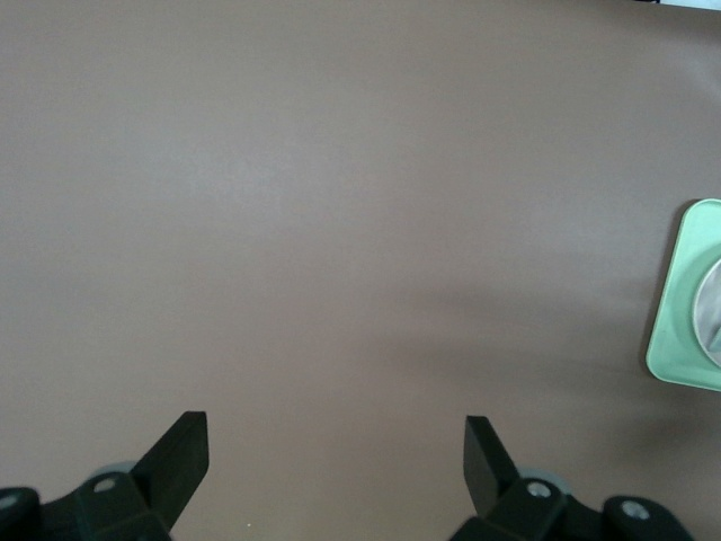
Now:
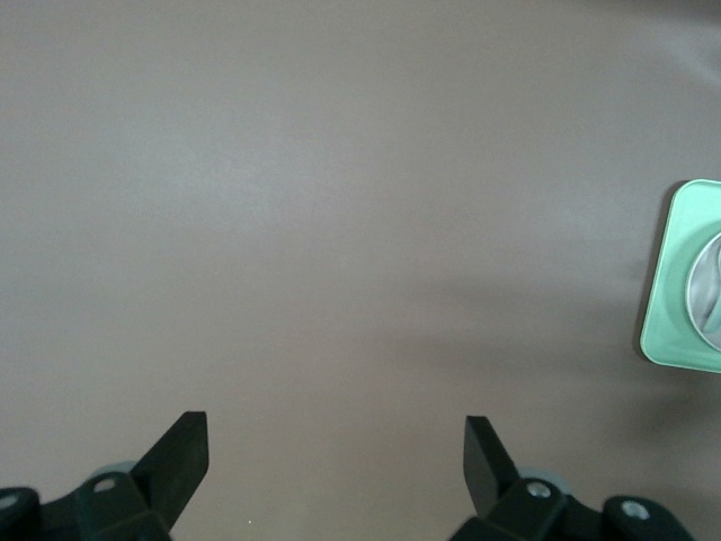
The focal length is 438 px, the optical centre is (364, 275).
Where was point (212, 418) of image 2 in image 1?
[212, 419]
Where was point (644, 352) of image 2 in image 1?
[650, 368]
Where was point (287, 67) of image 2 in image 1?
[305, 71]
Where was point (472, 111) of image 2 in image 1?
[487, 122]
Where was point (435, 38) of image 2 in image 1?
[453, 49]
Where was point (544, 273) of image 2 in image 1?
[553, 286]
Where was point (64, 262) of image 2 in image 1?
[73, 257]
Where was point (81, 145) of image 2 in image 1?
[96, 141]
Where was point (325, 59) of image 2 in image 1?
[342, 65]
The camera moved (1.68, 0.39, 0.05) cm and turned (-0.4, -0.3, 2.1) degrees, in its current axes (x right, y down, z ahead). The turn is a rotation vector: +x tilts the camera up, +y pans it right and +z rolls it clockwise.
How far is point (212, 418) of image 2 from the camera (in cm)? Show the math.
In image 1: (212, 419)
Lens distortion: small
With the camera's turn undone = (212, 419) rotated by (0.4, 0.3, -2.1) degrees = (220, 421)
Parallax in x = 220 - 212 = 8 px, too small to triangulate
Estimated depth ~ 65.1 cm
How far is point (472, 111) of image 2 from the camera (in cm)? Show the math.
In image 1: (487, 122)
Lens distortion: small
With the camera's turn undone = (487, 122) rotated by (0.4, 0.3, -2.1) degrees = (484, 114)
Parallax in x = 484 - 472 = 12 px
Pixels from centre = 484 - 364 = 120 px
Depth = (focal length * move right - pixels from centre * move ahead) / parallax = (438 * 1.68 - 120 * 0.05) / 12 = (735.84 - 6) / 12 = 729.84 / 12 = 60.8 cm
